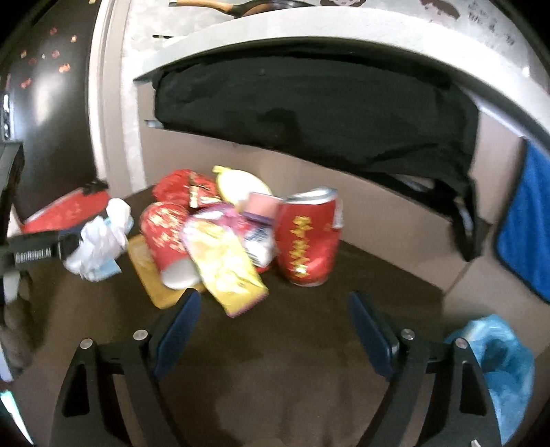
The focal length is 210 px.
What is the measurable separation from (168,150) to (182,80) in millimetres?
214

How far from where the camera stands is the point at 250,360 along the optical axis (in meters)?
0.163

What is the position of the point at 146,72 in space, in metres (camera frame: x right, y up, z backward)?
(-0.361, 0.455, -0.388)

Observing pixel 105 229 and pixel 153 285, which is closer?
pixel 105 229

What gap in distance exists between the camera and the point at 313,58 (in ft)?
0.688

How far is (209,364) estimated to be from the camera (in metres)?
0.154

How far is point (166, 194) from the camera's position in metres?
0.286

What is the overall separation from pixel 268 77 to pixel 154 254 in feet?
0.918

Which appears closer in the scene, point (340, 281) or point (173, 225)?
point (173, 225)

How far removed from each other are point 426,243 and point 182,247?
1.004ft

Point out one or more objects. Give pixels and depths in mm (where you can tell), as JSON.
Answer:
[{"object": "red can", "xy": [309, 237], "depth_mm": 202}, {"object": "blue towel", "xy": [526, 224]}, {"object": "blue bin bag", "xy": [498, 358]}, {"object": "yellow snack wrapper", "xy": [227, 265], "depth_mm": 200}]

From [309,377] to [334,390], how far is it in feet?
0.089

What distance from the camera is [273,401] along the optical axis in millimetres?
133

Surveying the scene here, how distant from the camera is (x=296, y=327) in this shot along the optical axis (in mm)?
195

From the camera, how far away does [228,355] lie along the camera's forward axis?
6.44 inches

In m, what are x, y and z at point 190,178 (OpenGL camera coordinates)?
(-0.128, 0.083, -0.301)

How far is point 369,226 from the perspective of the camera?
28.6cm

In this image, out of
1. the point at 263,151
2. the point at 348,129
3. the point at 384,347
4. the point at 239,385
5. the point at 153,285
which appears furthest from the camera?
the point at 263,151
